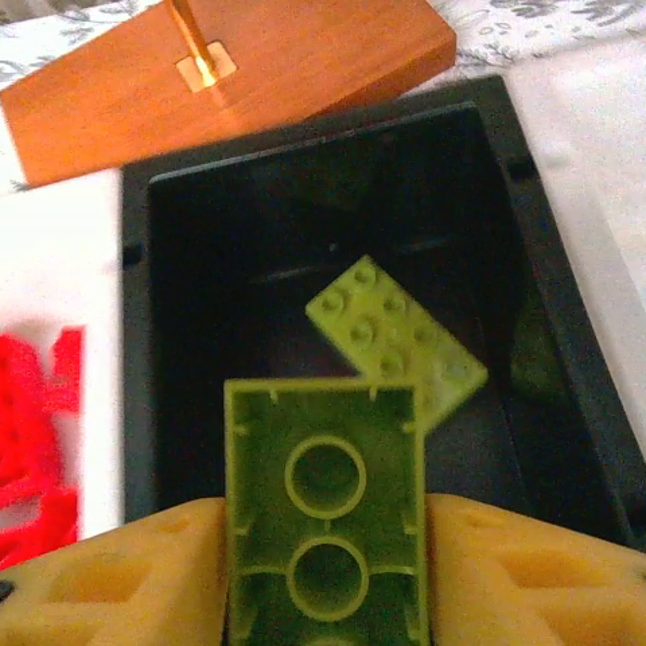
Prompt: For the fingers to point straight at the black container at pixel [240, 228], how much horizontal and vertical travel is needed, in cm? Answer in a sentence.
Response: Depth aside, aligning with the black container needs a move of 2.9 cm left and 2.2 cm up.

Prompt: Fingertips: closer than 30 cm to the red lego at pixel [3, 434]?
Response: Yes

Prompt: How far is it, along the gripper's heading, from the fingertips to the black container, in cm? Answer in a sentence.
Response: The approach-axis offset between the TCP and the black container is 11.7 cm.

Prompt: Say how far the tool tip is from the green brick at pixel [326, 557]. Give it in cm. Answer in a sentence.
Response: From the fingertips, the distance to the green brick at pixel [326, 557] comes to 0.8 cm.

